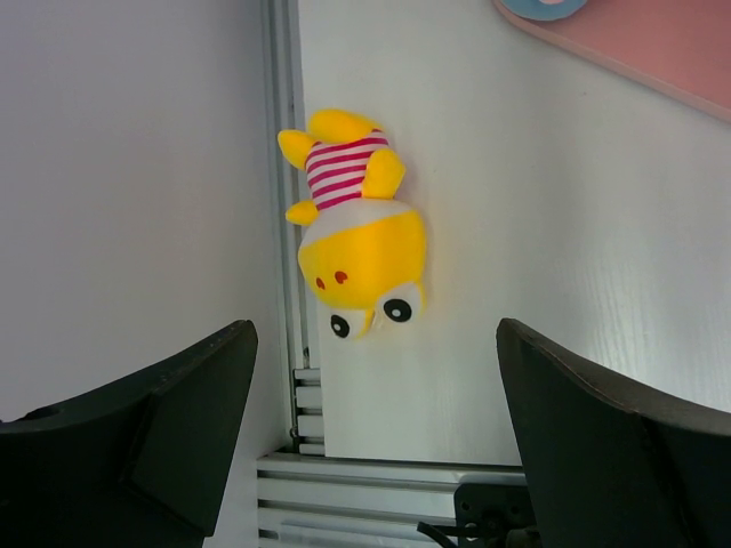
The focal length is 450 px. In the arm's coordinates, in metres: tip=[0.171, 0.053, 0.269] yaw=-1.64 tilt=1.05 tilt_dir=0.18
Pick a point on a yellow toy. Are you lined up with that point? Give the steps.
Yellow toy: at (363, 242)
Spot straight below the gripper: (497, 331)
Gap right in the image ≈ -0.086 m
Gap up in the image ≈ 0.070 m
Image right, in the arm's axes = (cos(yaw), sin(yaw)) = (cos(-1.64), sin(-1.64)) = (-0.069, -0.998)
Image up, in the arm's axes = (-sin(yaw), cos(yaw)) = (0.998, -0.069)
Move = gap right × image right + gap up × image up = -0.086 × (-0.069, -0.998) + 0.070 × (0.998, -0.069) = (0.076, 0.081) m
Target = tip + move = (0.171, 0.053) + (0.076, 0.081) = (0.247, 0.134) m
Length of the move = √(0.076² + 0.081²) = 0.111 m
Lined up (within 0.02 m)? 0.111 ≥ 0.02, so no
